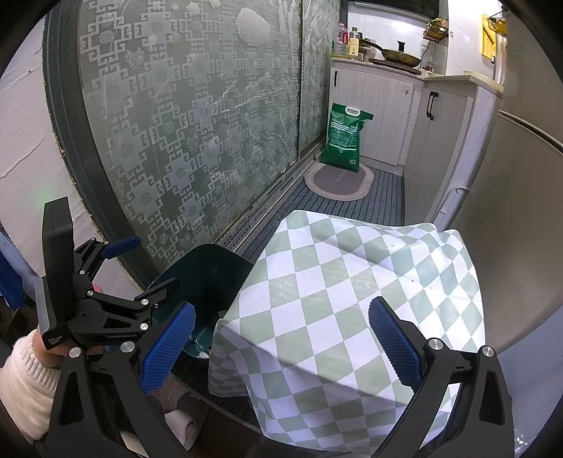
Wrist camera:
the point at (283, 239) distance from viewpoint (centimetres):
25
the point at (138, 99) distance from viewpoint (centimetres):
27
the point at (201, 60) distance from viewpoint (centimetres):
35
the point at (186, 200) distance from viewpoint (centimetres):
50
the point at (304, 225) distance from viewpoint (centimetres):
27
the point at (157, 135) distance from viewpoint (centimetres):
35
